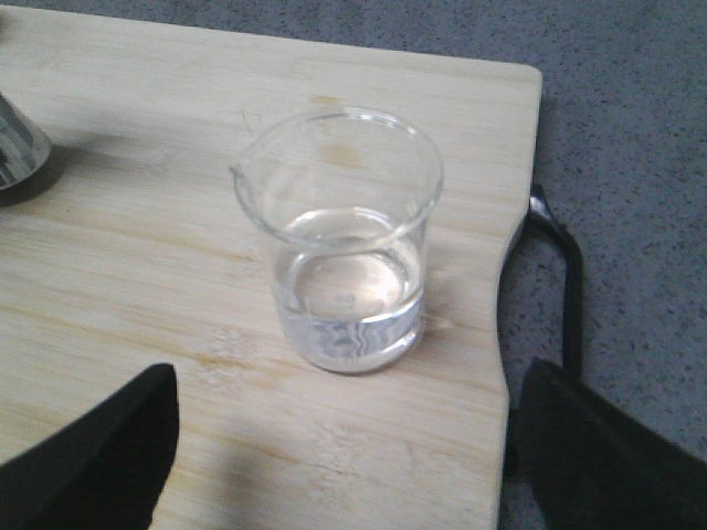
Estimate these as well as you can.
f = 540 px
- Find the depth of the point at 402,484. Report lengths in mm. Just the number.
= 136
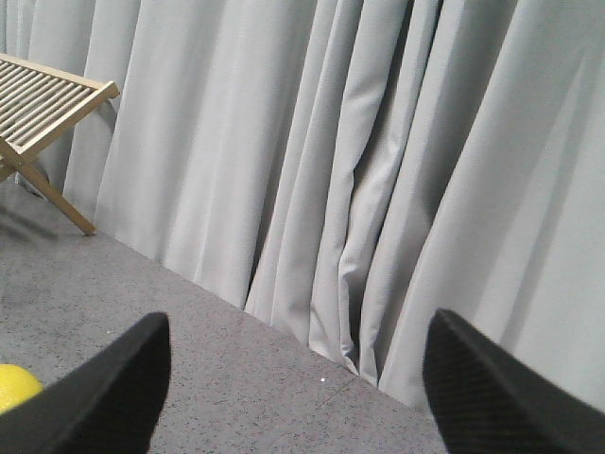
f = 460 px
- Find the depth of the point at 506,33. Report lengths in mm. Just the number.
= 516
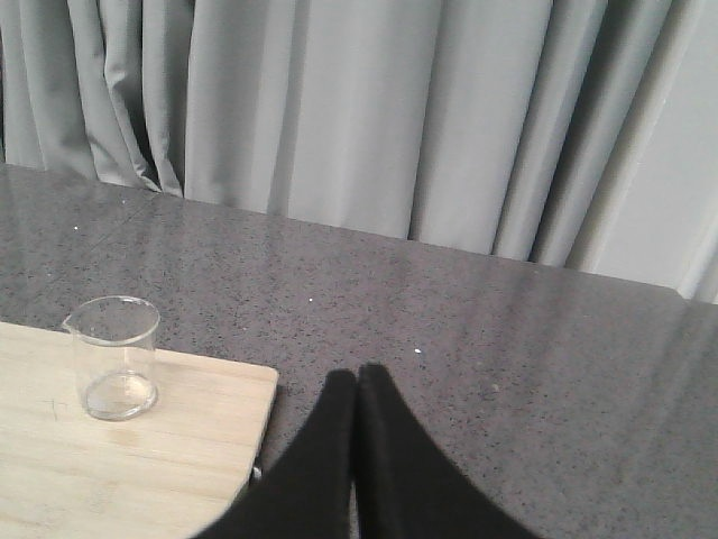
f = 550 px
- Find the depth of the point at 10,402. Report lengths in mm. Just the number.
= 336
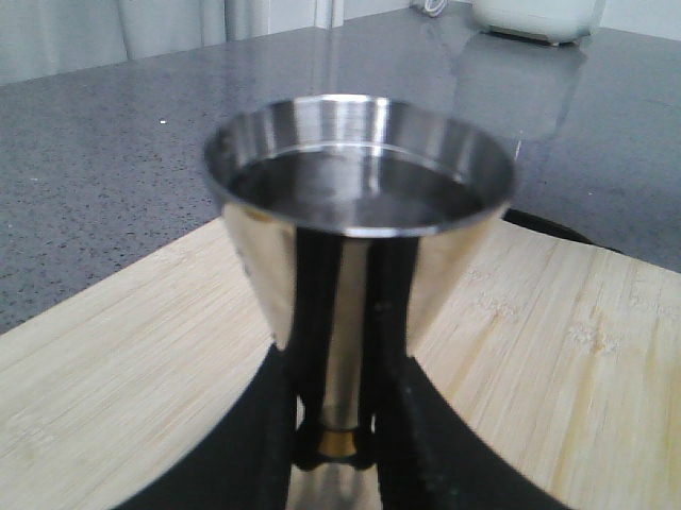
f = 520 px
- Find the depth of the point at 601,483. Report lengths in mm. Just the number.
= 168
